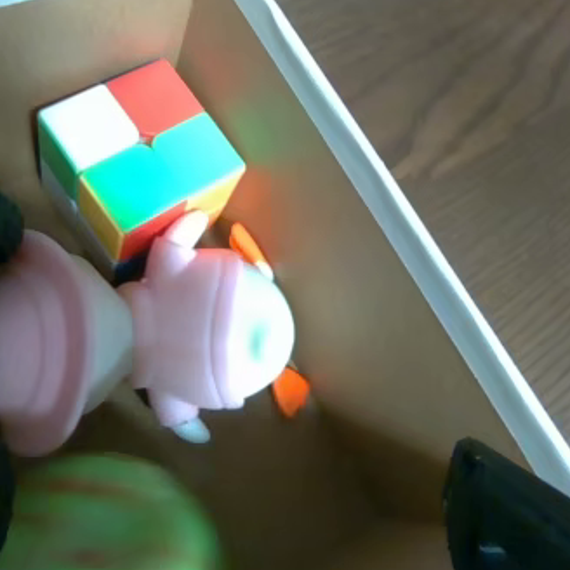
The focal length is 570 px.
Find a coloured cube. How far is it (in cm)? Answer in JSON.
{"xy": [143, 164], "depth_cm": 17.6}
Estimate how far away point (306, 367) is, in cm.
20.6
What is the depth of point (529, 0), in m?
0.343
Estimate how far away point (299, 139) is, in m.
0.153
